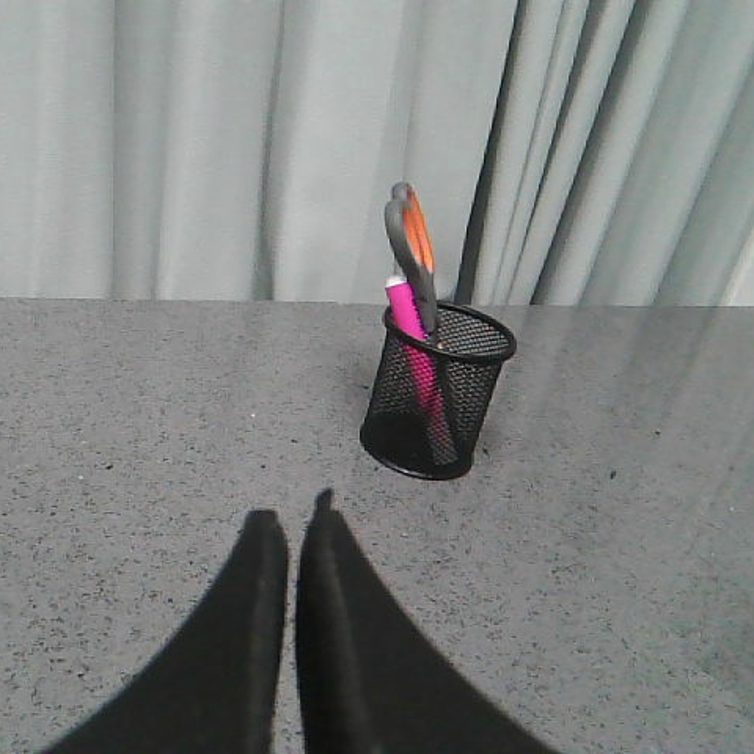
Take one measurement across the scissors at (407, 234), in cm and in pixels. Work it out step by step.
Physical size ≈ 9.2 cm
Endpoints: (392, 187), (436, 318)
Apparent size = √((436 − 392)² + (318 − 187)²) = 138 px
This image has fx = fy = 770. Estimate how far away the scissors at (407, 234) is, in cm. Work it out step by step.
Distance from the camera = focal length × physical size ÷ apparent size = 770 × 9.2 ÷ 138 = 51.3 cm
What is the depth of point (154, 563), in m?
0.406
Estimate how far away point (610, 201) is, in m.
0.835
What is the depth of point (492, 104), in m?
0.747
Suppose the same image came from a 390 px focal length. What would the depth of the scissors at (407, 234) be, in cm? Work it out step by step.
Distance from the camera = focal length × physical size ÷ apparent size = 390 × 9.2 ÷ 138 = 26.0 cm
